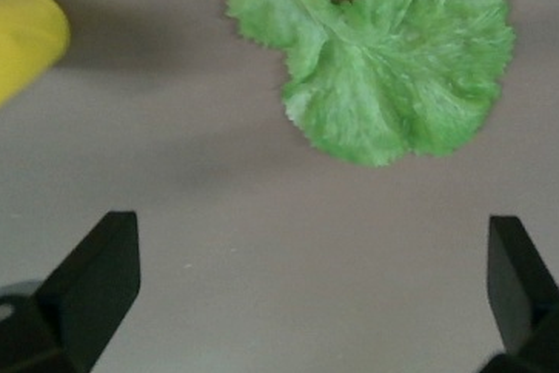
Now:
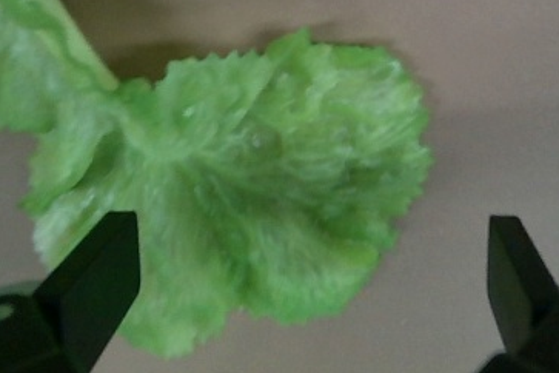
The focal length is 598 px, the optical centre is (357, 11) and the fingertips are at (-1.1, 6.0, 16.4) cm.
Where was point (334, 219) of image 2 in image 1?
[460, 81]
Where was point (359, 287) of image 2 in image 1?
[480, 123]
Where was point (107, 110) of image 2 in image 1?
[325, 26]
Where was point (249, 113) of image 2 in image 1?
[403, 18]
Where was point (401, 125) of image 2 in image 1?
[492, 12]
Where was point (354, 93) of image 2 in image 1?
out of view
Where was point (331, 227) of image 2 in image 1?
[459, 86]
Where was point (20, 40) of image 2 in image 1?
out of view
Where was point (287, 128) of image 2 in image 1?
[426, 24]
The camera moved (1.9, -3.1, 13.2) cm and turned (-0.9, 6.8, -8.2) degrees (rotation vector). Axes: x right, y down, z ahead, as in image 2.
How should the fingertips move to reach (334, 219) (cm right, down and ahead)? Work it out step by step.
Match in image 1: (460, 81)
Lens distortion: small
Without the rotation = (460, 81) rotated by (0.9, -6.8, 8.2) degrees = (378, 79)
Disparity in y = 79 − 219 = -140 px
Pixels from centre = 79 − 11 = 68 px
Depth = (focal length × move down − pixels from centre × move ahead) / disparity = (598 × (-3.1) − 68 × 13.2) / (-140) = (-1853.8 − 897.6) / (-140) = -2751.4 / (-140) = 19.7 cm
Right of the camera = (x − centre x) × depth / focal length = (334 − 357) × 19.7 / 598 = -0.8 cm
Down from the camera = (y − centre y) × depth / focal length = (219 − 11) × 19.7 / 598 = 6.9 cm
From the fingertips = (right, down, depth) − fingertips = (-0.8, 6.9, 19.7) − (-1.1, 6.0, 16.4) = (0.3, 0.9, 3.3) cm
Between the fingers? no
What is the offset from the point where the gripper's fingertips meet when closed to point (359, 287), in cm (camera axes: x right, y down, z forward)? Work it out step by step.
Match in image 1: (480, 123)
Lens distortion: small
Without the rotation = (480, 123) rotated by (0.9, -6.8, 8.2) degrees = (391, 123)
Disparity in y = 123 − 287 = -164 px
Pixels from centre = 123 − 11 = 112 px
Depth = (focal length × move down − pixels from centre × move ahead) / disparity = (598 × (-3.1) − 112 × 13.2) / (-164) = (-1853.8 − 1478.4) / (-164) = -3332.2 / (-164) = 20.3 cm
Right of the camera = (x − centre x) × depth / focal length = (359 − 357) × 20.3 / 598 = 0.1 cm
Down from the camera = (y − centre y) × depth / focal length = (287 − 11) × 20.3 / 598 = 9.4 cm
From the fingertips = (right, down, depth) − fingertips = (0.1, 9.4, 20.3) − (-1.1, 6.0, 16.4) = (1.2, 3.4, 3.9) cm
Between the fingers? no
